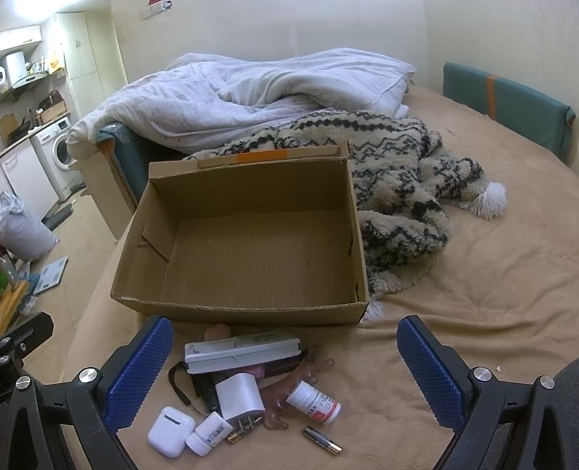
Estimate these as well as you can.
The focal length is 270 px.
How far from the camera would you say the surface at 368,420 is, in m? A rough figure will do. Roughly 0.21 m.
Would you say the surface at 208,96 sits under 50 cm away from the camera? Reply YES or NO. NO
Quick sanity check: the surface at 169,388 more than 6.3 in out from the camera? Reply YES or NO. YES
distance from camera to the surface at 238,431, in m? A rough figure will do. 0.21 m, roughly.
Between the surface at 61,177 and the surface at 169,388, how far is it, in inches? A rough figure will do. Roughly 114 in.
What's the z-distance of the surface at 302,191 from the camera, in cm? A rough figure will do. Roughly 37 cm.
